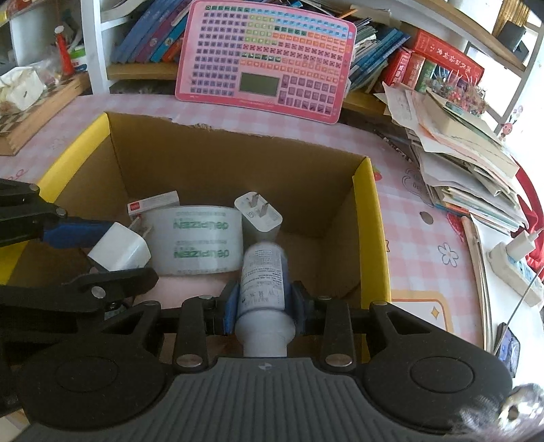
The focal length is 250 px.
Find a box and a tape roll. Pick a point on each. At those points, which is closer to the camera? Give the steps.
Box: at (125, 158), depth ≈ 22.5 cm
Tape roll: at (189, 240), depth ≈ 16.2 cm
Depths: 16.2 < 22.5
Closer to the camera: tape roll
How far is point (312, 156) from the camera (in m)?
0.20
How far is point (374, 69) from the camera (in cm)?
43.5
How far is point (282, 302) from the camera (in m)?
0.12
